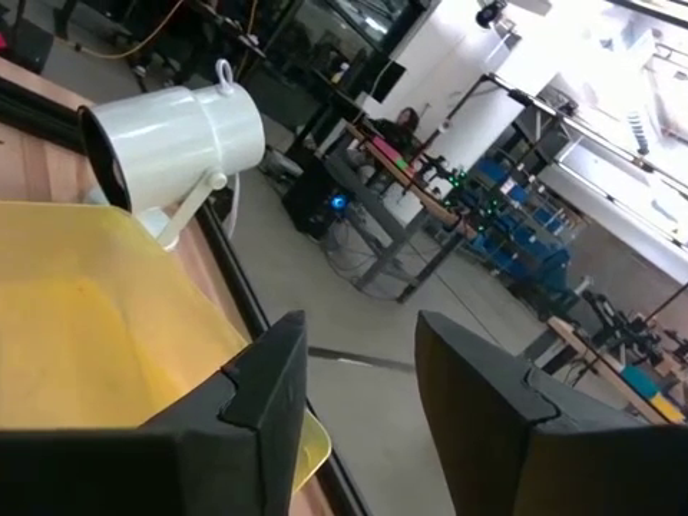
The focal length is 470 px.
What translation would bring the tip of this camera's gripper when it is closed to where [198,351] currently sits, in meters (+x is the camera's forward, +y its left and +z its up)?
(0.253, 0.121, -0.056)

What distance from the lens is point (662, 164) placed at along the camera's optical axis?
4.647 meters

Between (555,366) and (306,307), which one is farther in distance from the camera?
(555,366)

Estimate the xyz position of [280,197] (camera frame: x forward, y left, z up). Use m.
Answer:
(3.913, 0.542, 0.514)

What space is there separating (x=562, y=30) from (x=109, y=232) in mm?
5183

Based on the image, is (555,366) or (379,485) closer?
(379,485)

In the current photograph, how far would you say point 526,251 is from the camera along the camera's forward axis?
5.119 m

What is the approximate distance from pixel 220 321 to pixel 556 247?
5.231 m

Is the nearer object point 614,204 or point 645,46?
point 645,46

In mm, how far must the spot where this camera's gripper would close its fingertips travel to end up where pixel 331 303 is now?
2852

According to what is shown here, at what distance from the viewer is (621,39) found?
4211mm

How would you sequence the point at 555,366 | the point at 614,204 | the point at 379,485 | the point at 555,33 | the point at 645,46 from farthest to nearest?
the point at 614,204, the point at 555,33, the point at 645,46, the point at 555,366, the point at 379,485

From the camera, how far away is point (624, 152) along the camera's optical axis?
482.1 cm

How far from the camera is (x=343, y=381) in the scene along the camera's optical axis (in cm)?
230.3

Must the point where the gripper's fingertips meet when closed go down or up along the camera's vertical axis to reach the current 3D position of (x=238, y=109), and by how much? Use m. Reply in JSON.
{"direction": "up", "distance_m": 0.164}

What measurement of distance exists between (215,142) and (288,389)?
1.300 ft

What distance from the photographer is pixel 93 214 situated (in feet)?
1.138

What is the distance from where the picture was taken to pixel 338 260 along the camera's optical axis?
11.825 feet

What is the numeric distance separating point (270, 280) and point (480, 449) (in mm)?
2605

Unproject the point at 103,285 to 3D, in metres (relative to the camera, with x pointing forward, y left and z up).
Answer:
(0.381, 0.201, -0.023)

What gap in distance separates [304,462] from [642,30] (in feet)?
16.607

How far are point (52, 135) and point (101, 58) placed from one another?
3821 mm

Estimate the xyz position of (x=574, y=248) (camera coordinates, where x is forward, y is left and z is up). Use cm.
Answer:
(504.5, -243.9, 10.1)

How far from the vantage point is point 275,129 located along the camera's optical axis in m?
4.857

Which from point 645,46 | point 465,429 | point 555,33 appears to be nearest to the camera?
point 465,429

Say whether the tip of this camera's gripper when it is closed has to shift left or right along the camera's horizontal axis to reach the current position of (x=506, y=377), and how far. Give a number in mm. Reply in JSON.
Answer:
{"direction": "right", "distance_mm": 19}

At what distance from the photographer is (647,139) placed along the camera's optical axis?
15.334 ft
